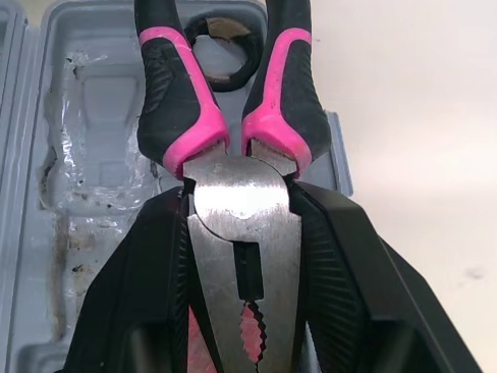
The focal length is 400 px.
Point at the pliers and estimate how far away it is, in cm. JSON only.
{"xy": [243, 228], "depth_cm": 7.8}
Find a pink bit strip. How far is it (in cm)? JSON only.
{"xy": [210, 129], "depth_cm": 8.8}
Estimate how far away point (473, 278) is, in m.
0.189
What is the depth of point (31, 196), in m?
0.177
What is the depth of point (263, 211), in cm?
7.9
